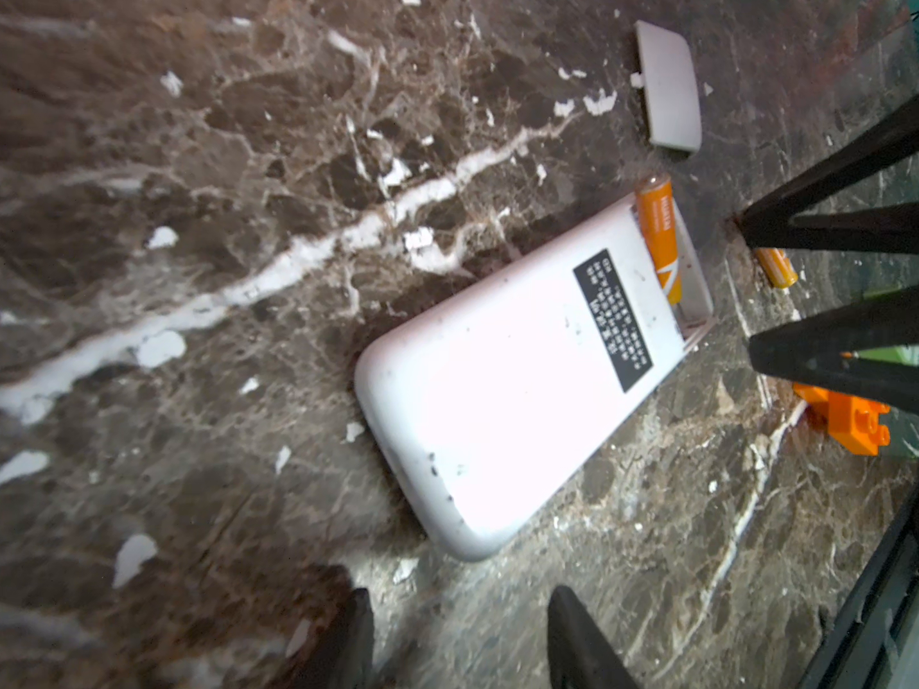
| axial distance tip to the small white plastic cover at column 672, row 96 | 145 millimetres |
| the small white plastic cover at column 672, row 96 lateral displacement | right: 94 millimetres |
